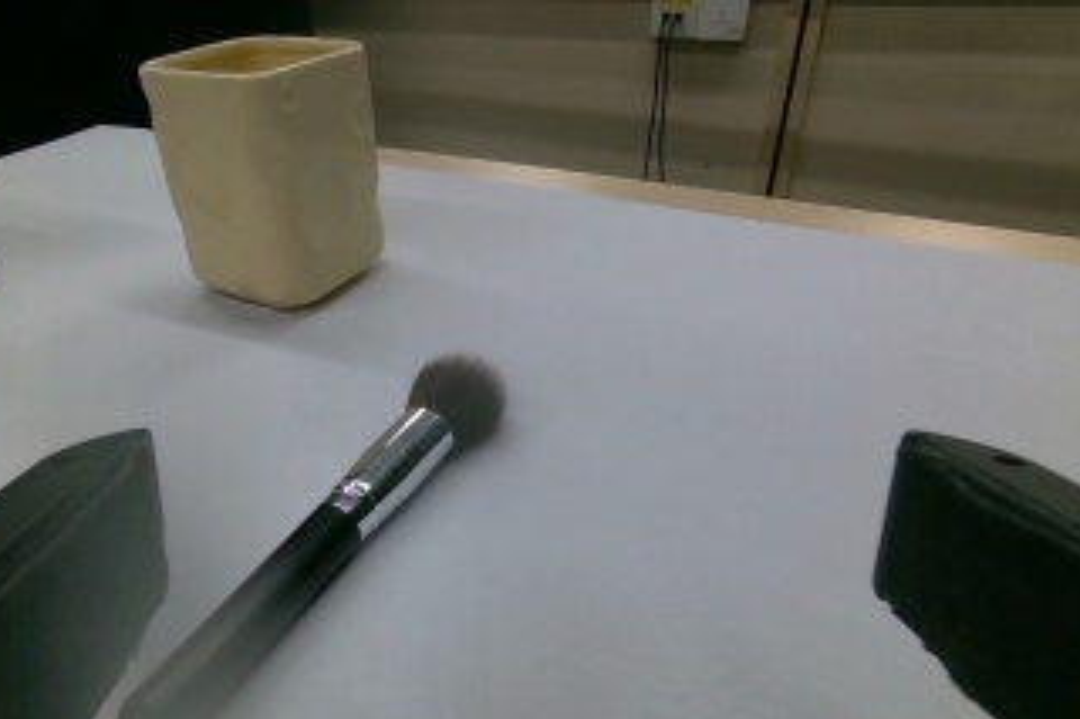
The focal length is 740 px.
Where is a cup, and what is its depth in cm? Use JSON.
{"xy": [261, 99], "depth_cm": 29.3}
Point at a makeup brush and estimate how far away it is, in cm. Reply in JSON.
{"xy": [450, 416], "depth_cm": 25.3}
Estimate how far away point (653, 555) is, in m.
0.216
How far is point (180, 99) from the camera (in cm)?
30.6
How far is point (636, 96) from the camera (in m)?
1.456
